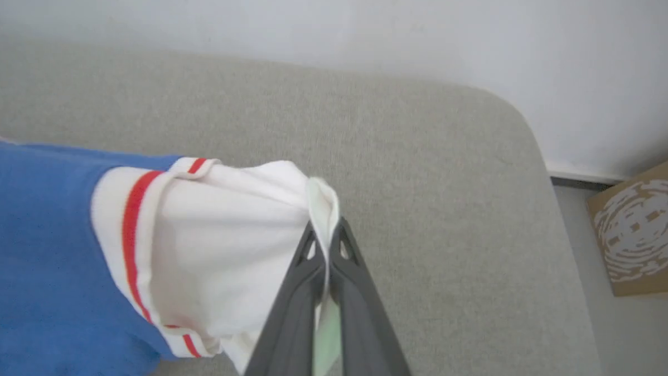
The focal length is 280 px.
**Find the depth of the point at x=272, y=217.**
0.124 m.

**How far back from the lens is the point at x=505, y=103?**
0.367 m.

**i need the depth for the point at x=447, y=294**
0.221 m.

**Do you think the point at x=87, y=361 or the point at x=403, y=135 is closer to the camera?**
The point at x=87, y=361.

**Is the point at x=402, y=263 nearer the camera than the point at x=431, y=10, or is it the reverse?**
The point at x=402, y=263.

